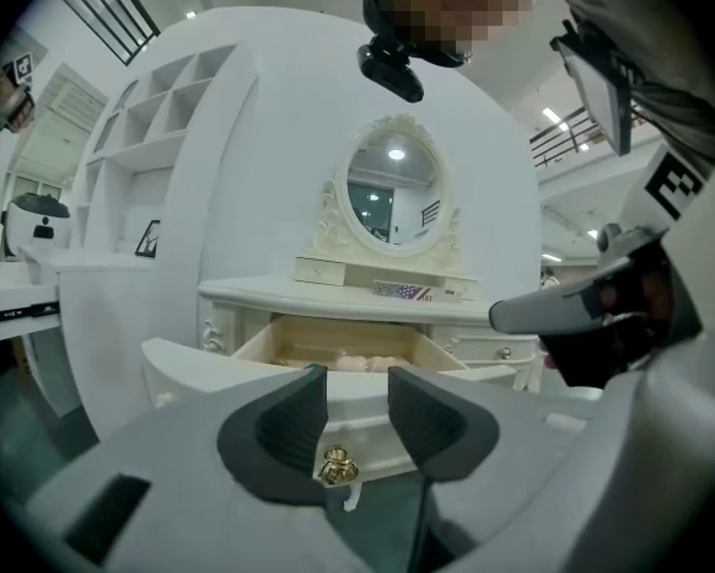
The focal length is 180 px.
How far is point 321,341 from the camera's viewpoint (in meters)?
0.417

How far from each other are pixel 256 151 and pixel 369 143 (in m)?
0.524

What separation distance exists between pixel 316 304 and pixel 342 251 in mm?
436

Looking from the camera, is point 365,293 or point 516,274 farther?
point 516,274

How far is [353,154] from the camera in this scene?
0.707 m

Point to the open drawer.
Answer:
[178,364]

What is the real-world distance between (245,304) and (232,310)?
0.050 meters

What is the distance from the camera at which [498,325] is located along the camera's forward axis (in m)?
0.110

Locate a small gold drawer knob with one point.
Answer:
[337,464]

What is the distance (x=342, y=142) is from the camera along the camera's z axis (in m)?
0.701

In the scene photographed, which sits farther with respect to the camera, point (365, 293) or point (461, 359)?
point (365, 293)

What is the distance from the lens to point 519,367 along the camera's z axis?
37.6 centimetres

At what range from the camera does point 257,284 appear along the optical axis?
0.390 meters

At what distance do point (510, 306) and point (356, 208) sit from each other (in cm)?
74.2

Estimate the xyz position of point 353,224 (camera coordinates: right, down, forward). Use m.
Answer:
(-0.017, -0.246, 0.707)

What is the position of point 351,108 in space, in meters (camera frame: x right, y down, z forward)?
(-0.028, -0.866, 0.685)

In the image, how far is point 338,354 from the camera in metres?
0.351

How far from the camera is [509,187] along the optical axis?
2.718ft

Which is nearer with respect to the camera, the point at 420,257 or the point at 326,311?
the point at 326,311
